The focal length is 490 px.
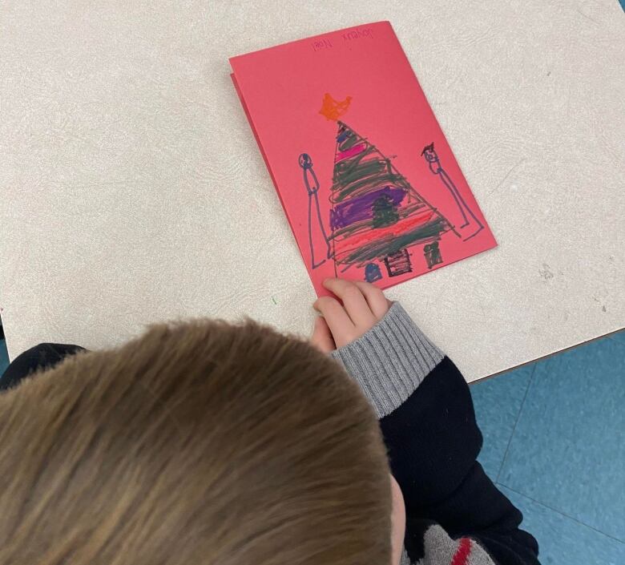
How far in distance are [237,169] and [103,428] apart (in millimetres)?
342

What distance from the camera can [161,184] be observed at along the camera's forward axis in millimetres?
507

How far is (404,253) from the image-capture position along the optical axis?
0.52 m

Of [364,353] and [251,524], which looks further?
[364,353]

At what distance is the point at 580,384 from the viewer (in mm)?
1004

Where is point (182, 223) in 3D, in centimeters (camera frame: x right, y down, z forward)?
(-13, -6, 50)

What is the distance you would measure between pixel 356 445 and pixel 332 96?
1.30ft

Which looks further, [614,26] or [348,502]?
[614,26]

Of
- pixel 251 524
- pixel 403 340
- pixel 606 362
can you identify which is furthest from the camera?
pixel 606 362

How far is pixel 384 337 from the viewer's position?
0.48m

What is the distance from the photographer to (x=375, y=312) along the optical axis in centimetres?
49

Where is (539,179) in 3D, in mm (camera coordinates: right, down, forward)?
(253, -115, 548)

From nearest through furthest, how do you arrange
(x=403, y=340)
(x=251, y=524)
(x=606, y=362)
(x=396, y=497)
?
(x=251, y=524)
(x=396, y=497)
(x=403, y=340)
(x=606, y=362)

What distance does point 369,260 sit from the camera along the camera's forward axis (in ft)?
1.67

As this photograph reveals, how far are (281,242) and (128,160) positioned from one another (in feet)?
0.59

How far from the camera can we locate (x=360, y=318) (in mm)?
478

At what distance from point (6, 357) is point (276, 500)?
940 millimetres

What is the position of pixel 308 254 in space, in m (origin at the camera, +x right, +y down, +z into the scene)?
(0.00, -0.03, 0.50)

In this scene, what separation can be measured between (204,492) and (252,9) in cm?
53

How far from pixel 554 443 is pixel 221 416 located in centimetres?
94

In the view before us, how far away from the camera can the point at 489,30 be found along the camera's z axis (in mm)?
588

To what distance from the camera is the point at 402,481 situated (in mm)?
497
